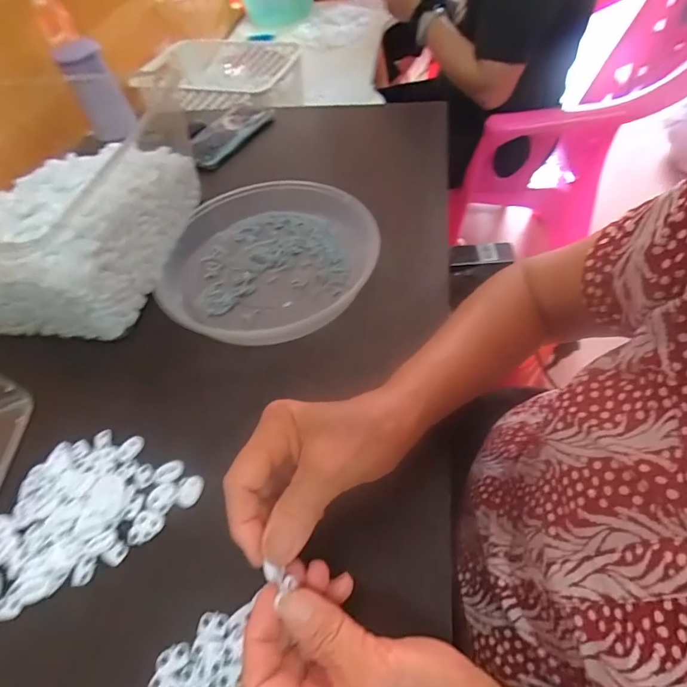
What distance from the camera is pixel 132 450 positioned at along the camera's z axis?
362 millimetres

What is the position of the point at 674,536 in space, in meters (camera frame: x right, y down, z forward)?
(0.156, 0.091, 0.201)

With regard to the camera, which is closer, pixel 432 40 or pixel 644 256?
pixel 644 256

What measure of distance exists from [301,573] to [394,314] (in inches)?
10.14

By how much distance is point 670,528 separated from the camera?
0.671 feet

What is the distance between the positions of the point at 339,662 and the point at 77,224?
39.4cm

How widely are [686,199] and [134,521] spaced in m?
0.415

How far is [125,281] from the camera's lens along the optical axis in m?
0.428

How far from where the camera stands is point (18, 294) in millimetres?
390

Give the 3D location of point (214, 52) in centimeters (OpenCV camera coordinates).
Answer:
(-27.7, -62.2, 91.4)

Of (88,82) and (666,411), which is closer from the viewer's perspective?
(666,411)

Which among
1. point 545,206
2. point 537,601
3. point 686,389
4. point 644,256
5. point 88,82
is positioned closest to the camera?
point 686,389

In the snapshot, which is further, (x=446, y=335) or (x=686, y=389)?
(x=446, y=335)

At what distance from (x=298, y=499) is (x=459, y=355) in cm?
14.9

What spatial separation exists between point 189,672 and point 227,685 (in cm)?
2.7

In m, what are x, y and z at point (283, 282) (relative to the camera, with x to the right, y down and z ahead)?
(-0.066, -0.067, 0.467)

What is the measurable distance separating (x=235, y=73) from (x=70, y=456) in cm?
91.2

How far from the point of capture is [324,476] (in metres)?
0.228

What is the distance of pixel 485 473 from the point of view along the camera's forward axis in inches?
15.63

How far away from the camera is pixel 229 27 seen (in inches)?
59.18

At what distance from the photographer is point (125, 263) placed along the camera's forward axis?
42.9 centimetres

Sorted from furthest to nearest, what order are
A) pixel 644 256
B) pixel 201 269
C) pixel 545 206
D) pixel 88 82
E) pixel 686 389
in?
pixel 545 206
pixel 88 82
pixel 201 269
pixel 644 256
pixel 686 389

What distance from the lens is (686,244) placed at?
221mm
